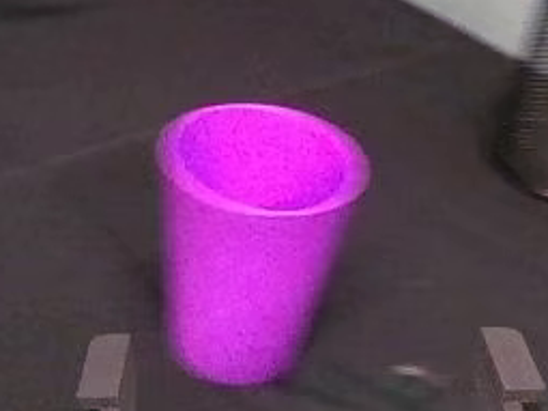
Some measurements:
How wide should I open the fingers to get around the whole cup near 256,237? 5.7 cm
